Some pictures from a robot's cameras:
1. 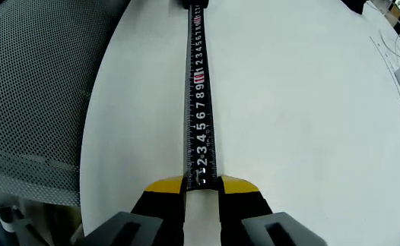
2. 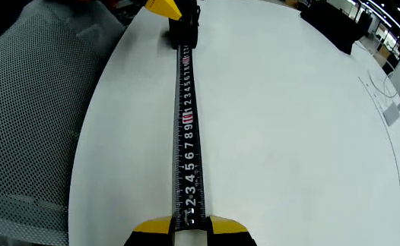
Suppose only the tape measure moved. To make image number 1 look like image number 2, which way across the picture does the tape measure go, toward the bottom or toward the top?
toward the bottom
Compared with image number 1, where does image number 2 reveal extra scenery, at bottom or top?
top
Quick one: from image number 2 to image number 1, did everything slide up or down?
up
